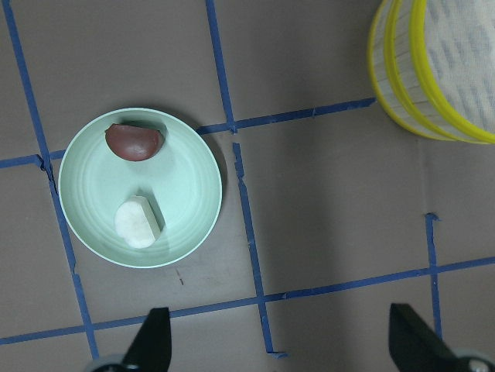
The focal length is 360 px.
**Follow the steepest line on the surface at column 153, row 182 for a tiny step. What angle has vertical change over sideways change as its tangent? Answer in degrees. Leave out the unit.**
0

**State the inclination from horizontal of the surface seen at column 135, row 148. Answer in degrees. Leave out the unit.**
7

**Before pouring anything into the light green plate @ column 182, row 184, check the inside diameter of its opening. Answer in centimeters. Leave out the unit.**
19.0

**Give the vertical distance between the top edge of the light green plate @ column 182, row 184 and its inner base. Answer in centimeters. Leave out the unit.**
2.4

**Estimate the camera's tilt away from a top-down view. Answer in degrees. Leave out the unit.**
9

